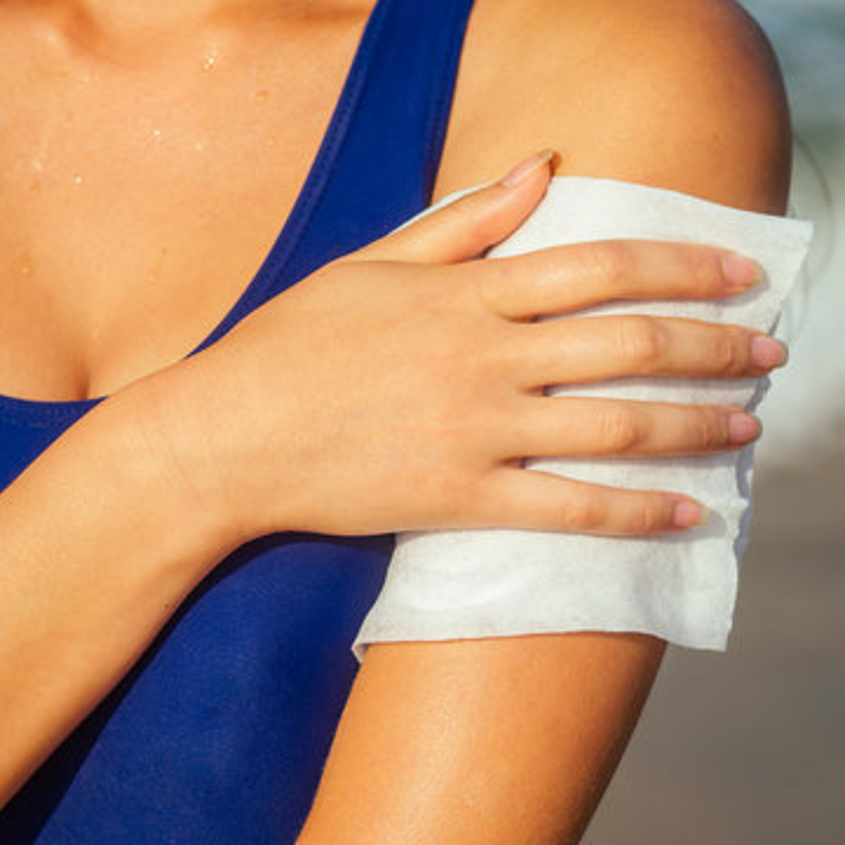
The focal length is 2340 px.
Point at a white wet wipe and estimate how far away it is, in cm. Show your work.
Pixel: (583, 562)
Endpoints: (531, 632), (728, 210)
Apparent size = √((728 - 531)² + (632 - 210)²) = 466 px
Real size ≈ 13.5 cm
Distance from the camera = focal length · real size / apparent size = 2340 · 13.5 / 466 = 67.8 cm
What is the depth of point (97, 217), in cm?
81.5
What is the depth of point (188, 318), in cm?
75.9
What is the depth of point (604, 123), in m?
0.695
